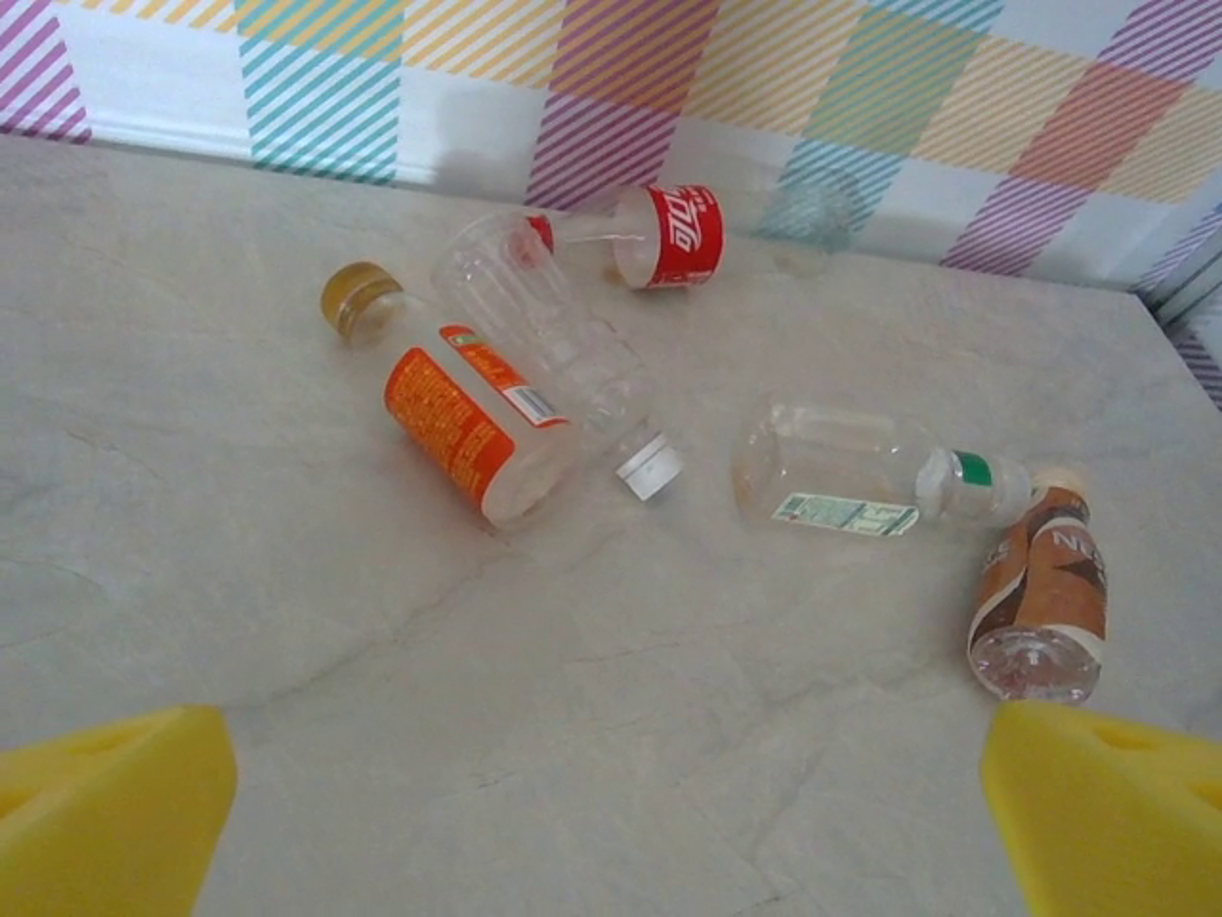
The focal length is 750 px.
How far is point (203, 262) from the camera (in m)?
0.413
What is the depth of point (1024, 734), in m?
0.085
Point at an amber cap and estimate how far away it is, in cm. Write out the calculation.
Location: (363, 281)
Opposite edges: (326, 318), (382, 270)
Span in the image = √((382 - 326)² + (318 - 270)²) = 74 px
Actual span ≈ 3.8 cm
Distance = focal length × actual span / span in the image = 750 × 3.8 / 74 = 38.5 cm
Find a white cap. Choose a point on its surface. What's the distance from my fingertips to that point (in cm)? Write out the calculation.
Where the fingertips would meet: at (606, 744), depth ≈ 9.3 cm
White cap: at (655, 467), depth ≈ 37.8 cm
Ahead = object depth - fingertip depth = 37.8 - 9.3 = 28.5 cm
Right of the fingertips ≈ 2.7 cm
Down from the fingertips ≈ -3.2 cm
Total distance = √(ahead² + right² + down²) = √(28.5² + 2.7² + (-3.2)²) = 28.8 cm
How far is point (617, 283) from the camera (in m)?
0.490
